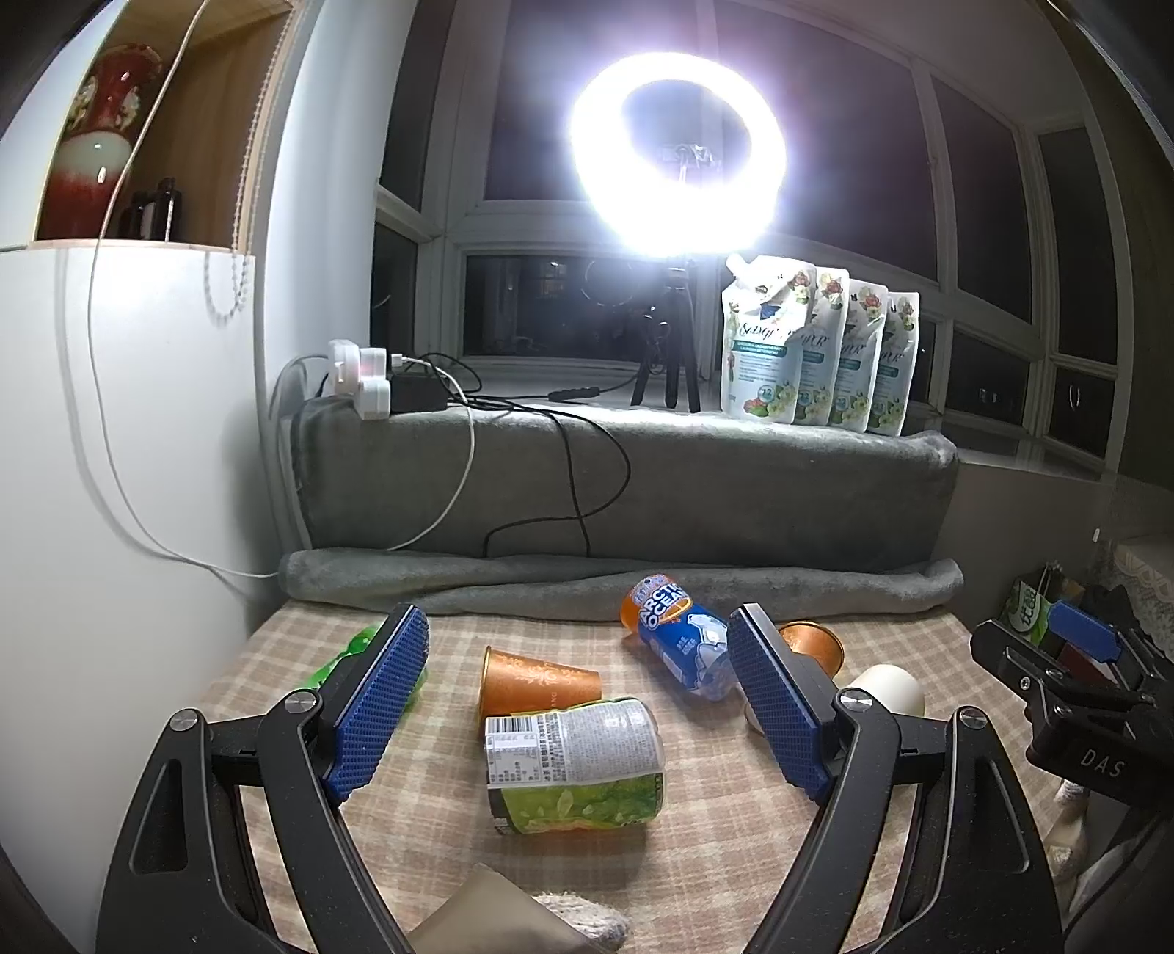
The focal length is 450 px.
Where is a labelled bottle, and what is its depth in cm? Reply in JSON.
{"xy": [658, 610], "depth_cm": 38.7}
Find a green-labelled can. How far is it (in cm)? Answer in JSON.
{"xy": [585, 766], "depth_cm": 20.8}
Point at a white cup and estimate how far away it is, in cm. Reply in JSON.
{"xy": [886, 684], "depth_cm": 25.2}
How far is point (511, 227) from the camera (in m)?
1.037
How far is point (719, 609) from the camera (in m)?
0.448
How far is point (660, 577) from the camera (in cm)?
42.3
